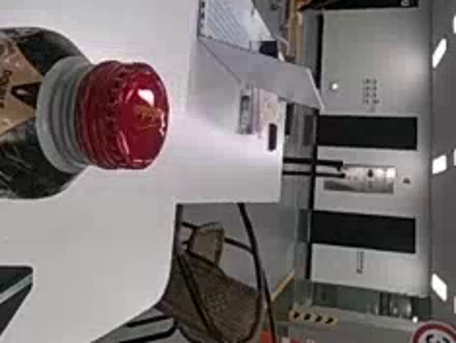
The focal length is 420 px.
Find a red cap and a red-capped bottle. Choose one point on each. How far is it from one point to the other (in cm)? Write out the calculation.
Red cap: at (123, 98), depth ≈ 13.5 cm
Red-capped bottle: at (6, 114), depth ≈ 13.3 cm
Difference in the image plane ≈ 3.7 cm
Depth difference = 13.5 - 13.3 = 0.2 cm
Straight-line distance = √(difference in the image plane² + depth difference²) = √(3.7² + 0.2²) = 3.7 cm
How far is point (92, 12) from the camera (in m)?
0.344
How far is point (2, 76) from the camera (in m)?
0.134
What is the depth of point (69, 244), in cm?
31.9
